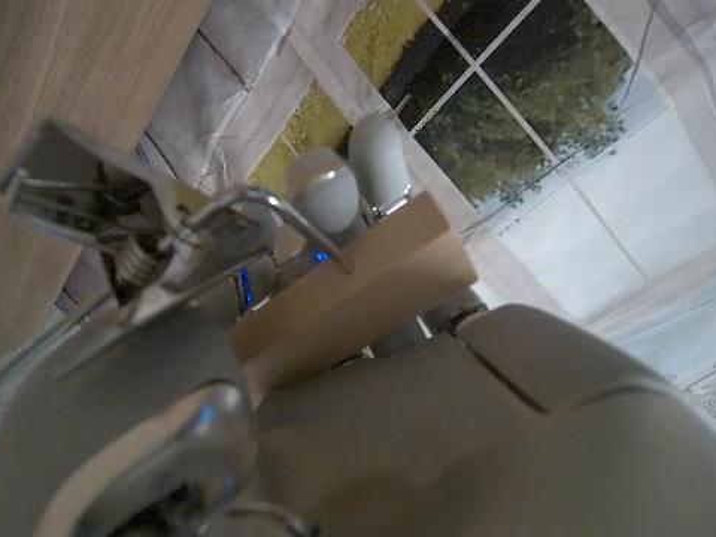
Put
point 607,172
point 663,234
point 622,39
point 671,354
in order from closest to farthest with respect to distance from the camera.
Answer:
point 622,39 < point 607,172 < point 663,234 < point 671,354

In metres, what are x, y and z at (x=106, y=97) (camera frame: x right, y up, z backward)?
(-0.285, 0.178, -0.343)

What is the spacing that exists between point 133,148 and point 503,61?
478mm

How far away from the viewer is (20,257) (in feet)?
1.369

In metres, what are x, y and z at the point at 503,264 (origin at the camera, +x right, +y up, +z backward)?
(0.154, 0.003, -0.387)

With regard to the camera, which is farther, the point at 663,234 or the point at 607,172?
the point at 663,234

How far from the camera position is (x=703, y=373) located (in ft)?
1.447

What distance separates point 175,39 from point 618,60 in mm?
434

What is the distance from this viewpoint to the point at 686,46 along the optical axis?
0.286m

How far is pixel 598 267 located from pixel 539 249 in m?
0.071

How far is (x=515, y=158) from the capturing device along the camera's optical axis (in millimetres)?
338

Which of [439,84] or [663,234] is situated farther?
[663,234]

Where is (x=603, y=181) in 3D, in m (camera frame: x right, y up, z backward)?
(0.220, 0.073, -0.340)

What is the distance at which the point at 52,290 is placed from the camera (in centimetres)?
56.8

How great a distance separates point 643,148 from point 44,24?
0.506 m

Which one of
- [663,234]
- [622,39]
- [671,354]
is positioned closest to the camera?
[622,39]

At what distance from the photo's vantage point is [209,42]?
400 mm

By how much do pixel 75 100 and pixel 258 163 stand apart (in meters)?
0.206

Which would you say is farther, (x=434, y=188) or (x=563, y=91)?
(x=434, y=188)

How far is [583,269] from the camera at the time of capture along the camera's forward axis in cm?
39.5

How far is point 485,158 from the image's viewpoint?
34.5 centimetres

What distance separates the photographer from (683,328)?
1.372 ft

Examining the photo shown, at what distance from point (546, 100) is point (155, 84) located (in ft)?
1.420
